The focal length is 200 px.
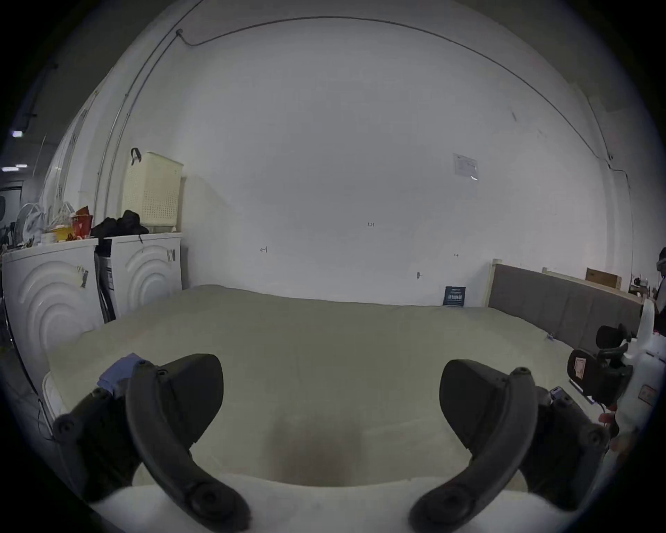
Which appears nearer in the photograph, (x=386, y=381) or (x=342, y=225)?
(x=386, y=381)

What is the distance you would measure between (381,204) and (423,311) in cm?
66.9

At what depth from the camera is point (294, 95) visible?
996mm

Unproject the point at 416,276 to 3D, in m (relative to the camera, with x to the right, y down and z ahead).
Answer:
(0.526, 0.055, 1.173)

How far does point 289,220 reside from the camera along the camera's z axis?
1.137 metres

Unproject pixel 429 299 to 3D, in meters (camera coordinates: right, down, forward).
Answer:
(0.640, 0.214, 1.195)

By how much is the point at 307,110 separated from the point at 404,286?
1.315 meters

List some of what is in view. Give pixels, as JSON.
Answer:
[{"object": "white front-loading washing machines", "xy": [144, 270]}]

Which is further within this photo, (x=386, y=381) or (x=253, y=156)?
(x=253, y=156)

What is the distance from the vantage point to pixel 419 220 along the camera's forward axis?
3.682ft

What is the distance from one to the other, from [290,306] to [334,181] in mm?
756

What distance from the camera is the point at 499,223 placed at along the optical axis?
110.3 centimetres

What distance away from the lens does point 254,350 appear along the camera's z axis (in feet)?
1.782

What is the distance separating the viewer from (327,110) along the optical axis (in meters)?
1.018

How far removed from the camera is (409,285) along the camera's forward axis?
3.880ft

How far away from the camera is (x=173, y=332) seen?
0.532 metres

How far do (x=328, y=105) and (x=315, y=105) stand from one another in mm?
85
